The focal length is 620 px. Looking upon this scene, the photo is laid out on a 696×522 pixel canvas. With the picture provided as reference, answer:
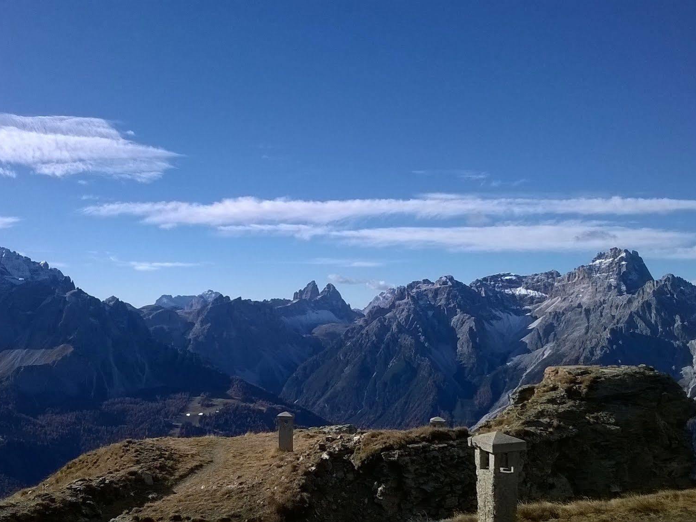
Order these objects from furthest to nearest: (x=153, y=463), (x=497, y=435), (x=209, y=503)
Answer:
(x=153, y=463) → (x=209, y=503) → (x=497, y=435)

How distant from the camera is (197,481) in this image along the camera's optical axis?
39247 millimetres

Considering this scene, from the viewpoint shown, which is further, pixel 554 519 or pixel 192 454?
pixel 192 454

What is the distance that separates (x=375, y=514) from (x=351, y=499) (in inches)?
59.5

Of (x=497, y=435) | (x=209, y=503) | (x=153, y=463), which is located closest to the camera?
(x=497, y=435)

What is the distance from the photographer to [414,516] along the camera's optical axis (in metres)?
34.7

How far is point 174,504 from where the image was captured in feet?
113

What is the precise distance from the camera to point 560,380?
145 ft

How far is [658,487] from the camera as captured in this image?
1498 inches

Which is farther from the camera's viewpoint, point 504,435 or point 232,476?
point 232,476

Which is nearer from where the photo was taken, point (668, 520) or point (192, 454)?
point (668, 520)

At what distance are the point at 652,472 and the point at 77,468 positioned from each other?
131 feet

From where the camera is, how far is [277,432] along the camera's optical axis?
48.0m

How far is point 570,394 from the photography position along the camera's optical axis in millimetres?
42454

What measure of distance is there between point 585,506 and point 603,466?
11789 millimetres

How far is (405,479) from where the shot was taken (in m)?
36.0

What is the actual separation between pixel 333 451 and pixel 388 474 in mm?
3584

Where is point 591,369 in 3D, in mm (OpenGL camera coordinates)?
(16971, -7570, -44648)

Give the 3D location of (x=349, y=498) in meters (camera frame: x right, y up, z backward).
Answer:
(0.03, -13.47, -35.25)

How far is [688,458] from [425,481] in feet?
58.2

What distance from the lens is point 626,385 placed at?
4246cm

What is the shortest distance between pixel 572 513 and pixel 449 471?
35.0 ft

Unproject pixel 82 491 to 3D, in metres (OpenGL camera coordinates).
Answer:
(-15.55, -13.46, -35.16)
